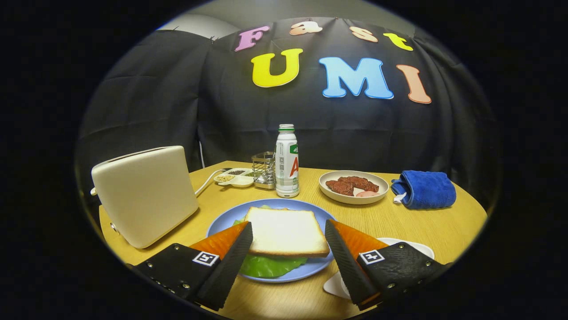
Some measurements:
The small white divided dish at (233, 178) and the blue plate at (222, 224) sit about 28 centimetres from each other.
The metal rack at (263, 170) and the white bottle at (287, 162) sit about 11 centimetres from each other.
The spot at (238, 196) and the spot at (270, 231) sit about 24 centimetres from each other.
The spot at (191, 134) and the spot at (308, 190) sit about 95 centimetres from each other.
